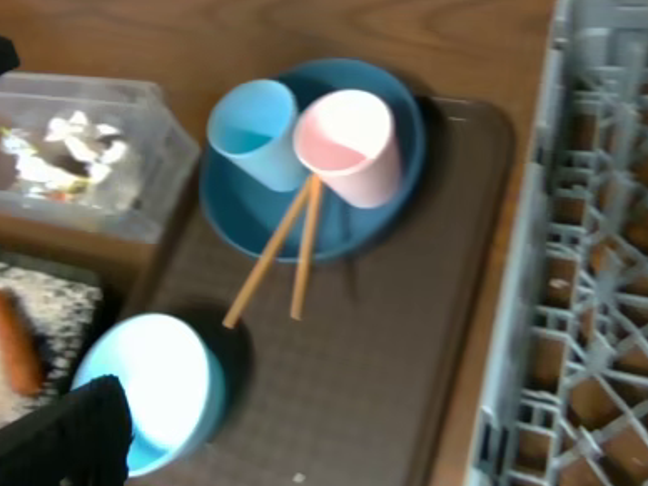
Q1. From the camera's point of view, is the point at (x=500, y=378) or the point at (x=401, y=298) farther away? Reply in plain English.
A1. The point at (x=401, y=298) lies farther out.

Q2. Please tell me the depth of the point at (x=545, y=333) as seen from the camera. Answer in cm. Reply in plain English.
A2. Its depth is about 37.3 cm.

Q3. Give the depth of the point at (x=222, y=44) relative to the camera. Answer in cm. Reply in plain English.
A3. The point at (x=222, y=44) sits about 64.1 cm away.

